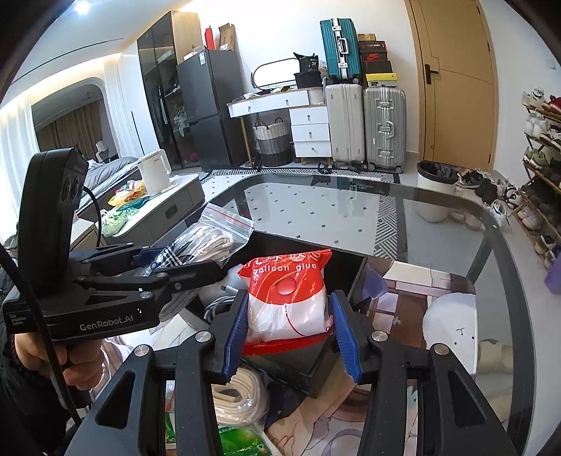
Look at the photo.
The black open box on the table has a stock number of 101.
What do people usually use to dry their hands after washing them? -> A towel
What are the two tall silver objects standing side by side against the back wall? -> They are suitcases.
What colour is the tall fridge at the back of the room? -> The tall fridge is dark grey.
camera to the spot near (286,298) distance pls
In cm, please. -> About 10.6 centimeters
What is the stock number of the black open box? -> 101
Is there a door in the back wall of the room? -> Yes, there is a closed brown door in the back wall.
